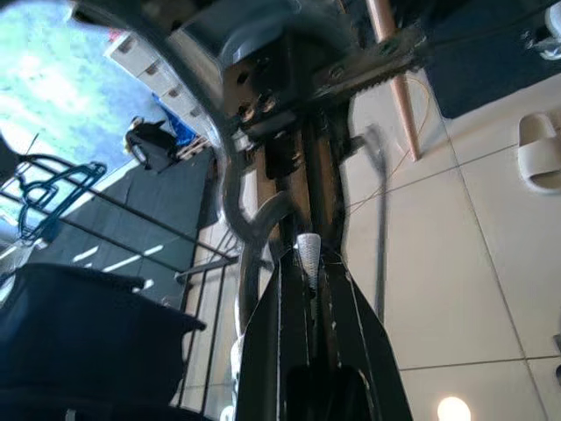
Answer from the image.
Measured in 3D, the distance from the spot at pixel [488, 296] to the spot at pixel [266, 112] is 90.2cm.
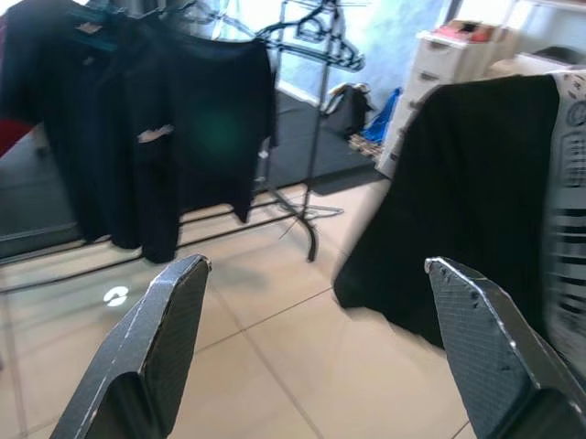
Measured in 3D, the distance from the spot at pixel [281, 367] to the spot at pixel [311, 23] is 95.7cm.
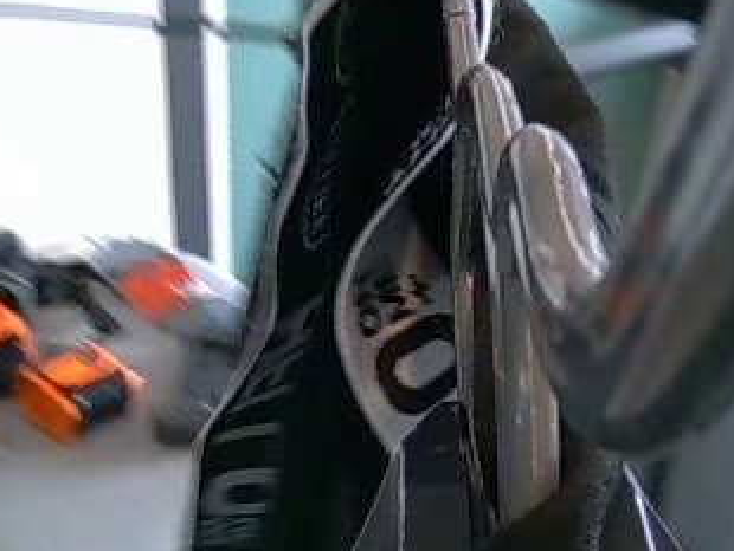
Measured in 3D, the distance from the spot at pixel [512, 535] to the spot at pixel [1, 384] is 93.3cm.
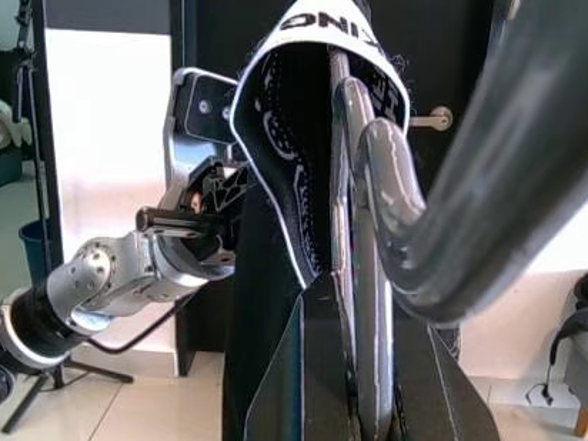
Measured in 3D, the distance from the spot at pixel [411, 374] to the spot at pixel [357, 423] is 1.0cm.
